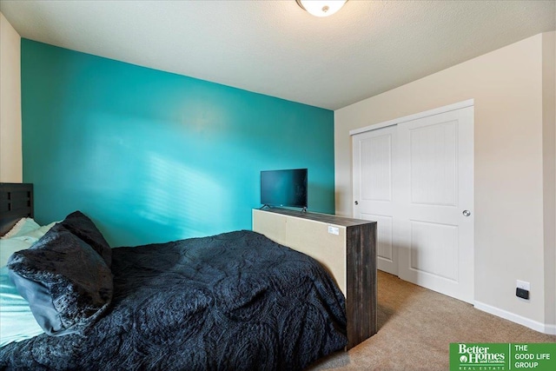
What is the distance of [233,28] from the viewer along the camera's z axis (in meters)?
1.72

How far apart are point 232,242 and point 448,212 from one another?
235 centimetres

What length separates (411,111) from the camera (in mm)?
2695

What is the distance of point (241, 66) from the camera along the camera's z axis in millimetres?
2291

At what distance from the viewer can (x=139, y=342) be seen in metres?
1.09

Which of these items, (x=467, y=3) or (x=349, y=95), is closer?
(x=467, y=3)

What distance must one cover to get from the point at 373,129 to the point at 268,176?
1693 mm

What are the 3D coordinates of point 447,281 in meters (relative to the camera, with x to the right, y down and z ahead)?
(1.86, 1.06, 2.42)

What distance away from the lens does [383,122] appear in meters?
2.99

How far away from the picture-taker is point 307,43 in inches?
75.5

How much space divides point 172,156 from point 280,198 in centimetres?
128

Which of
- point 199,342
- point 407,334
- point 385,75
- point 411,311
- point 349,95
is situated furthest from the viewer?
point 349,95

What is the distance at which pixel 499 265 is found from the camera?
2027 millimetres

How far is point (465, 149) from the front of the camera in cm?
227

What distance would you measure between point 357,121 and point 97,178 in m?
3.31

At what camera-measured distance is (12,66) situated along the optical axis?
174 cm

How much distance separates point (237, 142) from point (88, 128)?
1472 mm

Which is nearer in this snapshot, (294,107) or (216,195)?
(216,195)

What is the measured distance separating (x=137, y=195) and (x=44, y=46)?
148 cm

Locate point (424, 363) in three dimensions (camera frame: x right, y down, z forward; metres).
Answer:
(0.99, 1.20, 1.50)

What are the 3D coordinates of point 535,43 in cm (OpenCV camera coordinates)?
(212, -117, 182)

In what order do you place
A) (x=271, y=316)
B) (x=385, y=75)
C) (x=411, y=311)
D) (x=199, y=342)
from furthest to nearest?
(x=385, y=75), (x=411, y=311), (x=271, y=316), (x=199, y=342)

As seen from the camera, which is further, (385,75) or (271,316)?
(385,75)
